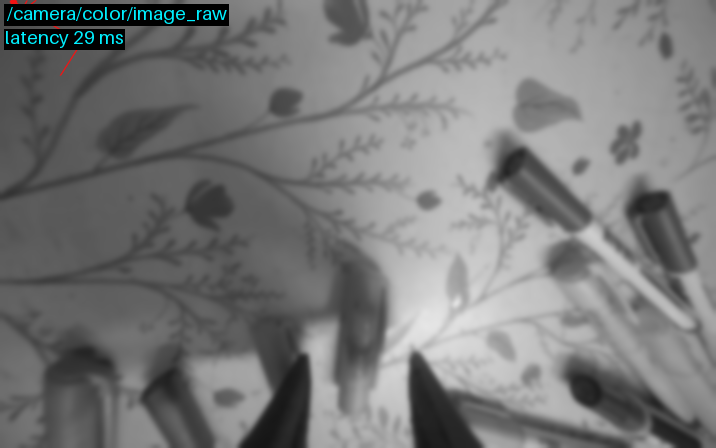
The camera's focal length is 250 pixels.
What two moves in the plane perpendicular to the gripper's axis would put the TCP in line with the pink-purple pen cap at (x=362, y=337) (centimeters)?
Approximately 0.2 cm to the right and 1.0 cm up.

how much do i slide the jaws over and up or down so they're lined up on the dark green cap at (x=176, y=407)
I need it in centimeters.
6.5 cm to the left and 0.9 cm down in the gripper's own frame.

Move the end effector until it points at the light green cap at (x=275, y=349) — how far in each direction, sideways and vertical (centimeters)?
Move 2.9 cm to the left and 0.8 cm up to align with the light green cap at (x=275, y=349).

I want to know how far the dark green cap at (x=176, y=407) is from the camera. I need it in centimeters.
Roughly 9.1 cm.

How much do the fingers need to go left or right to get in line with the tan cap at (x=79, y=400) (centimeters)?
Close to 9.2 cm to the left.

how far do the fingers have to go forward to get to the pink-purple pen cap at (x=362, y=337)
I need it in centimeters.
0.5 cm or so.

